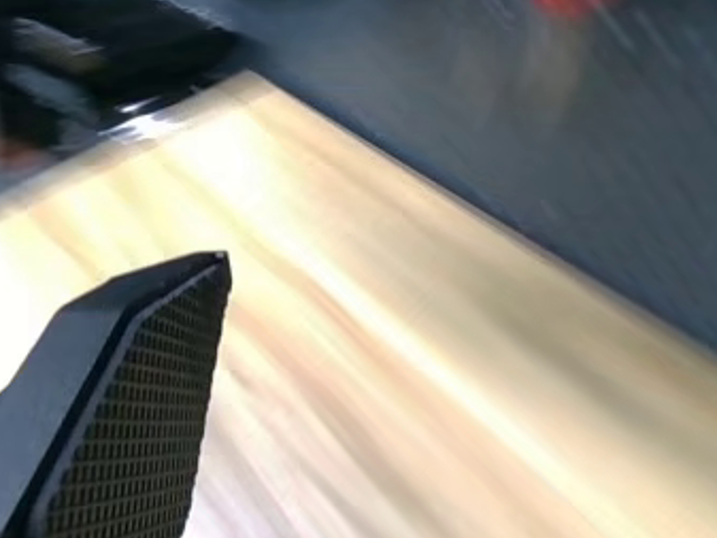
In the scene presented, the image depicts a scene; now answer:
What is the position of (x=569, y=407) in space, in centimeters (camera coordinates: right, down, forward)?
(10.2, 6.6, 40.2)

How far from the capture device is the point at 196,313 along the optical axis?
0.314 feet

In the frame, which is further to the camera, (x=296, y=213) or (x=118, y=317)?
(x=296, y=213)

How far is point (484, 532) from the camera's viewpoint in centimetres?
36.2

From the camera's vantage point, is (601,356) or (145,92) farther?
(601,356)

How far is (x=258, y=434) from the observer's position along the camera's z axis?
0.421 m

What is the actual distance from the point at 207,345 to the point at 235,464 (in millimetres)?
323

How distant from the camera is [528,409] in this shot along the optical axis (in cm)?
40.5

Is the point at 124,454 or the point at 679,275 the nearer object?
the point at 124,454

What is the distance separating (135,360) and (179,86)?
22.7 cm

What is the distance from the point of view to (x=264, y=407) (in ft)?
1.422

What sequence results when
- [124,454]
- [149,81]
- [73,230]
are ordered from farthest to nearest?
[73,230] → [149,81] → [124,454]

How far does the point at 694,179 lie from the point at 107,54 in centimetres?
24.7

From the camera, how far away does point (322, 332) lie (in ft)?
1.528

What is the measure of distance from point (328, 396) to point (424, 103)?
196 mm

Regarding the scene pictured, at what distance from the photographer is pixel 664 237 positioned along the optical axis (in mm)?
397

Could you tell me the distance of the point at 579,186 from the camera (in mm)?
432

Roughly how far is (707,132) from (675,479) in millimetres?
153

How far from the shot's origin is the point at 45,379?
72 millimetres

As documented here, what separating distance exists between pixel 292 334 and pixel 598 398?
6.60 inches

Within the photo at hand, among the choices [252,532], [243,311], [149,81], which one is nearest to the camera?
[149,81]

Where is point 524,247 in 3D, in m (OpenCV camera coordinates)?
(0.100, -0.013, 0.496)

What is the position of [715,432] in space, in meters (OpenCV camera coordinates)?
(0.164, 0.075, 0.378)
